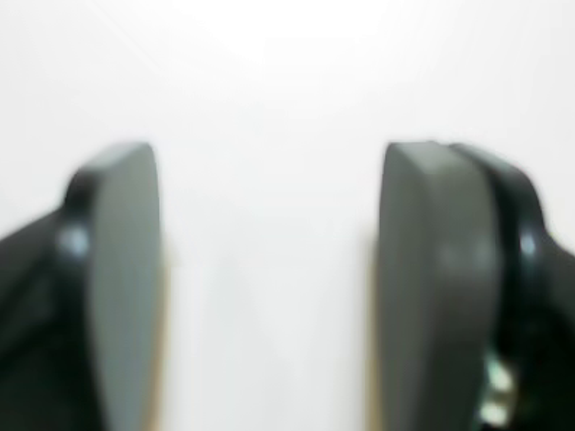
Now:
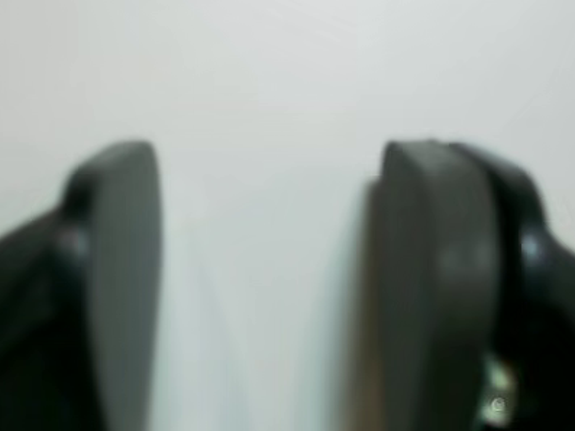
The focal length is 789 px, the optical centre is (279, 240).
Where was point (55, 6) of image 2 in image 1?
out of view
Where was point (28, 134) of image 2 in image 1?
out of view
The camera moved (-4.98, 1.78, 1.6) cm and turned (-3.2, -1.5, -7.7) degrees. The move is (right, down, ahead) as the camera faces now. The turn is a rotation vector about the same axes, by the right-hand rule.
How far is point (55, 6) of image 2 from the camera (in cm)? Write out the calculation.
Match in image 1: out of view, so can't triangulate
Depth ≈ 12.6 cm
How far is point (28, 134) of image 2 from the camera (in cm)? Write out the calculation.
Match in image 1: out of view, so can't triangulate
Depth ≈ 12.8 cm
